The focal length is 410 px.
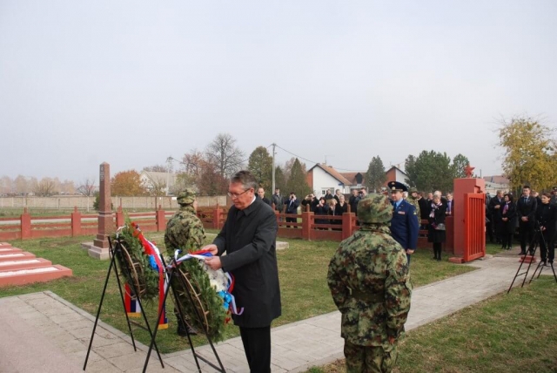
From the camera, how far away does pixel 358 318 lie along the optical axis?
2906mm

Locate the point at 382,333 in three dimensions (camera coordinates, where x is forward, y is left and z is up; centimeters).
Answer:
(286, -72, -101)

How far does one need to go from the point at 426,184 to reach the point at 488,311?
161 ft

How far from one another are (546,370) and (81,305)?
6.65 meters

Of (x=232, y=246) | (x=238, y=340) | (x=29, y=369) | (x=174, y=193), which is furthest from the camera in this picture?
(x=174, y=193)

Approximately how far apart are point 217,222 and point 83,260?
29.6 ft

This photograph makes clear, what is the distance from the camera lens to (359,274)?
2.91 meters

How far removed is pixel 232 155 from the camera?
175 ft

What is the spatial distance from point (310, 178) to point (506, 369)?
6256 cm

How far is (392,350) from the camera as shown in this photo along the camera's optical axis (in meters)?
2.90

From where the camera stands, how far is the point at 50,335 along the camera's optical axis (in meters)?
5.43

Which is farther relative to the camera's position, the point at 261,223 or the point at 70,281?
the point at 70,281

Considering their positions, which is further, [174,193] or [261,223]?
[174,193]

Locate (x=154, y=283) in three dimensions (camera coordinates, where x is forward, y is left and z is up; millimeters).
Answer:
(4484, 1345, -1052)

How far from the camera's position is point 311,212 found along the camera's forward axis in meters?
16.2

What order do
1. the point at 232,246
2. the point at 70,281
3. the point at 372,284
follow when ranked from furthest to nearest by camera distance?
the point at 70,281, the point at 232,246, the point at 372,284

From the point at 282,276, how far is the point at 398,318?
22.2 ft

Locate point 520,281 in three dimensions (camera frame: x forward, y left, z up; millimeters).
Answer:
(8375, -4891, -1930)

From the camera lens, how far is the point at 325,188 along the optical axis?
65.6 meters

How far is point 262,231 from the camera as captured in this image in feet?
10.9

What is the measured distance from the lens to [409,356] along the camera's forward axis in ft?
15.1

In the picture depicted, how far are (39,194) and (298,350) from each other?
184 feet

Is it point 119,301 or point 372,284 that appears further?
point 119,301
